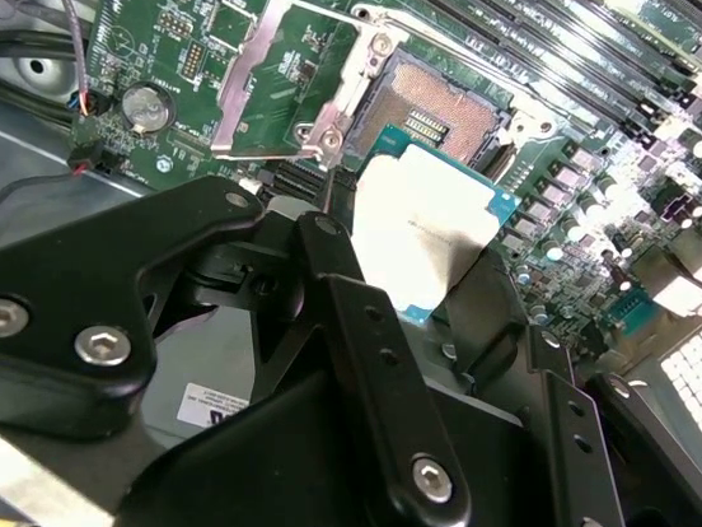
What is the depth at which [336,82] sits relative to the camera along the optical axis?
0.22 m

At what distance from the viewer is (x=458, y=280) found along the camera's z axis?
15.8 cm

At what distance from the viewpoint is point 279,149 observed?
0.24 metres

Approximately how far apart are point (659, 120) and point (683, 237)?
74 mm

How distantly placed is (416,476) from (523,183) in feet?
0.67

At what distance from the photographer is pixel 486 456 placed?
0.264 ft

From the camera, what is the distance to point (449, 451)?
0.222 feet

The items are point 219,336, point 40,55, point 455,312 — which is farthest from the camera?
point 40,55

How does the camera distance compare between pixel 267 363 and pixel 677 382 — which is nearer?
pixel 267 363

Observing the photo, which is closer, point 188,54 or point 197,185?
point 197,185

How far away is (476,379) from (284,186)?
0.15 meters

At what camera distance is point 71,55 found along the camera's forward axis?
229mm

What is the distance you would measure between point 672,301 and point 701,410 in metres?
0.05

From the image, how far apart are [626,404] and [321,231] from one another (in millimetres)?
77

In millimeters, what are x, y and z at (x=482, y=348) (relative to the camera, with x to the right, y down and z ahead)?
(35, 22, 131)

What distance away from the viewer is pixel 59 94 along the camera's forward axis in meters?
0.24

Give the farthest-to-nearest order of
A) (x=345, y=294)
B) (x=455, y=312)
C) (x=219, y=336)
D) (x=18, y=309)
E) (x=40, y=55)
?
(x=40, y=55), (x=219, y=336), (x=455, y=312), (x=345, y=294), (x=18, y=309)

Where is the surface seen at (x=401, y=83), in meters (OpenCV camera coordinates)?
(0.021, -0.076, 0.213)

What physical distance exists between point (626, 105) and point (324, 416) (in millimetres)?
208

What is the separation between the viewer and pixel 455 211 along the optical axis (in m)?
0.14

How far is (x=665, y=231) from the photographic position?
25.0cm

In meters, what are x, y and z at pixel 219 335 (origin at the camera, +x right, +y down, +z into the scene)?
(-0.054, 0.029, 0.207)
